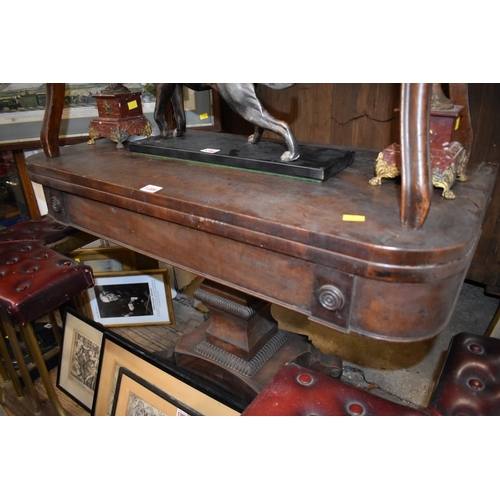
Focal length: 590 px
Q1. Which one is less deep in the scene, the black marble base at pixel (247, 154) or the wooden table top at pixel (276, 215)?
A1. wooden table top

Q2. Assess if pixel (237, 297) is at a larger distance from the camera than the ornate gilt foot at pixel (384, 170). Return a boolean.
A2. true

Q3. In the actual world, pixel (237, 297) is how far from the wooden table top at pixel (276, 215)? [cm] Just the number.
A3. 45.2

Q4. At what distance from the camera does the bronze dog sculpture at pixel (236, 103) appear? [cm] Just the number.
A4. 125.3

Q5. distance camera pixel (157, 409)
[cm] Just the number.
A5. 143.3

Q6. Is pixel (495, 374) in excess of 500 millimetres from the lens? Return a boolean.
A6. true

